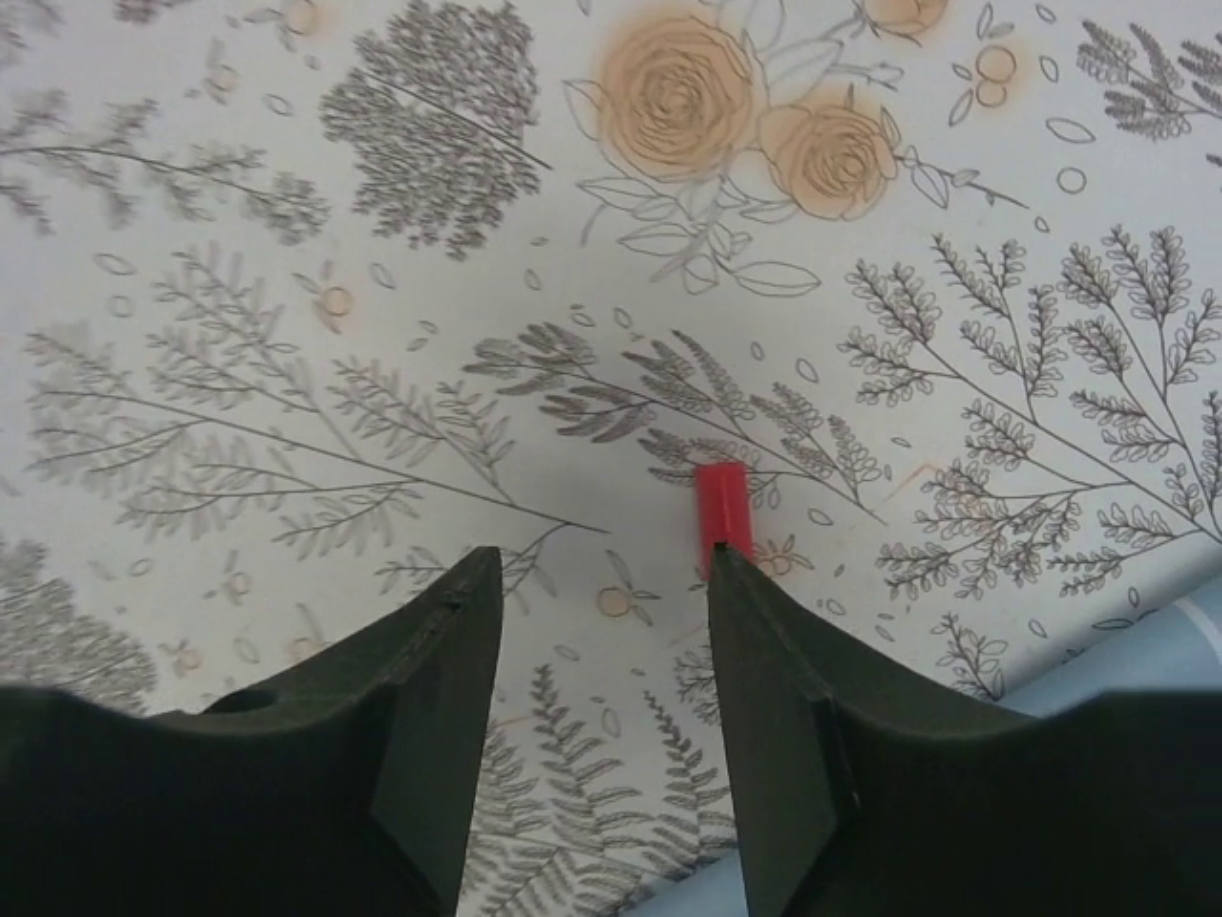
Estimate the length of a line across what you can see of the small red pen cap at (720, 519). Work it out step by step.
True size ≈ 1.2 cm
Endpoints: (700, 521), (749, 518)
Size in pixels = √((749 - 700)² + (521 - 518)²) = 49 px
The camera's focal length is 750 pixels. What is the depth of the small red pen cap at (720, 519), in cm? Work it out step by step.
Distance from the camera = focal length · true size / size in pixels = 750 · 1.2 / 49 = 18.4 cm
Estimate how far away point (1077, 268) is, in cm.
17.6
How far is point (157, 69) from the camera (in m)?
0.195
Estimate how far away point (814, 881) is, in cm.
7.4
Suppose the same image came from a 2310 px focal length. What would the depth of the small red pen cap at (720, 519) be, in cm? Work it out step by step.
Distance from the camera = focal length · true size / size in pixels = 2310 · 1.2 / 49 = 56.6 cm
